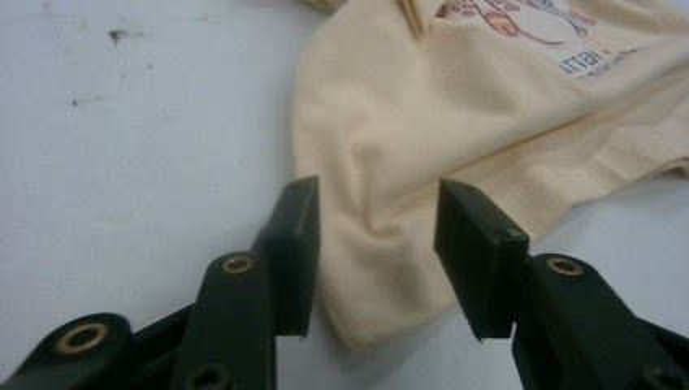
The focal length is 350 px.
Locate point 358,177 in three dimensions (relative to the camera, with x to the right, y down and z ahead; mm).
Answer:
(4, -6, 118)

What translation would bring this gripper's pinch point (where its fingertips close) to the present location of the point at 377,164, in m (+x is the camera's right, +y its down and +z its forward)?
(0.001, -0.018, 0.006)

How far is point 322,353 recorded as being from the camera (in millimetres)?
100

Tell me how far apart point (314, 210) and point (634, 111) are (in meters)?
0.202

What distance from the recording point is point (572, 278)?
0.064 m

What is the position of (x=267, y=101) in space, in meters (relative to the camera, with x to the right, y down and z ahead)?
(-0.033, -0.040, 0.148)

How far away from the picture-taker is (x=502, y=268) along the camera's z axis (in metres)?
0.071

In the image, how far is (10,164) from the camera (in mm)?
111

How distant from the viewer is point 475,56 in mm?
161

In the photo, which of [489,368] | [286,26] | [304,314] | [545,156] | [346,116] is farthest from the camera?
[286,26]

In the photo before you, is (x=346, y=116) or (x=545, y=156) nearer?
(x=346, y=116)

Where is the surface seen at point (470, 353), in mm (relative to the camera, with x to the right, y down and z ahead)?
(38, 48, 107)

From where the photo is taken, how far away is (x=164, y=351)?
6.3 centimetres

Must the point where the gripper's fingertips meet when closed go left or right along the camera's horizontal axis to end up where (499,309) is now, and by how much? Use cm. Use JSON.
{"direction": "right", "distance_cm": 2.3}

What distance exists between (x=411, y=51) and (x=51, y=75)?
0.494ft

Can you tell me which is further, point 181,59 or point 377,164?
point 181,59

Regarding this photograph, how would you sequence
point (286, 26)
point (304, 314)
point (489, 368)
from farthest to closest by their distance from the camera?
1. point (286, 26)
2. point (489, 368)
3. point (304, 314)

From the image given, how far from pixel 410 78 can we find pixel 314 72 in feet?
0.150

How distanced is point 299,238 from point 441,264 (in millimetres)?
50

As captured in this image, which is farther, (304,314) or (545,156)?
(545,156)

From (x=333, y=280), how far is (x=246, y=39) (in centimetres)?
13.0

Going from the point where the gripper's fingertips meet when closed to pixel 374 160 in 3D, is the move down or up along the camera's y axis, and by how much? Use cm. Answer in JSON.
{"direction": "up", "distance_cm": 2.0}

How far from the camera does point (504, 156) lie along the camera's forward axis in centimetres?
15.1

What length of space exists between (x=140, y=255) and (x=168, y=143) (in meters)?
0.044

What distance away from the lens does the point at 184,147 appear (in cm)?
12.8

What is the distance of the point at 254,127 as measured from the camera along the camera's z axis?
0.139 meters

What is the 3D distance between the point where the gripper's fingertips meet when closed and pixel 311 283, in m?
0.038
